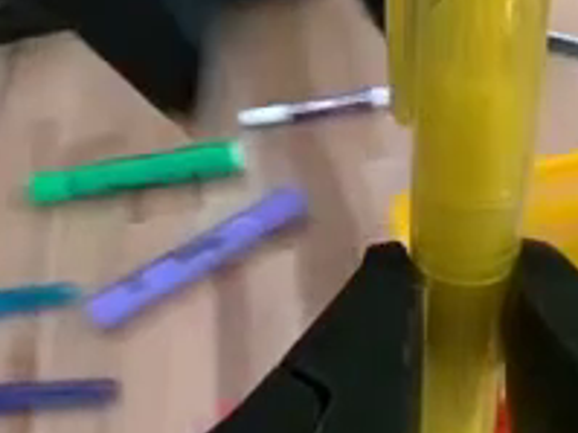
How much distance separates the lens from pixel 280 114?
543 mm

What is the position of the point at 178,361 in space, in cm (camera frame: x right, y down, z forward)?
(-5.1, 6.8, 46.5)

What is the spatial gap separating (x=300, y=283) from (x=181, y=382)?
74 millimetres

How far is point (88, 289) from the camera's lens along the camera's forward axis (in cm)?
50.2

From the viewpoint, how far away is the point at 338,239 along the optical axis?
0.488m

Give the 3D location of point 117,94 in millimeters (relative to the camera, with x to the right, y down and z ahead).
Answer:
(-105, -77, 591)

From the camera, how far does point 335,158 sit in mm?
522

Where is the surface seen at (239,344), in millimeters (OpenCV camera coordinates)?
(-22, 60, 464)

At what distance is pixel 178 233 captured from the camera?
1.681ft

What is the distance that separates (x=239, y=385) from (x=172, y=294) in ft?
0.215

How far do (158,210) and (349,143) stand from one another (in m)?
0.111

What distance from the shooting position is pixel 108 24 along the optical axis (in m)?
0.105

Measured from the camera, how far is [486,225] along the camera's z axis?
9.3cm

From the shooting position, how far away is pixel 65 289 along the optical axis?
0.500m

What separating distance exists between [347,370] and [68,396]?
40.7 cm

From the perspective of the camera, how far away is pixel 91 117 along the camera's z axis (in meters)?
0.583
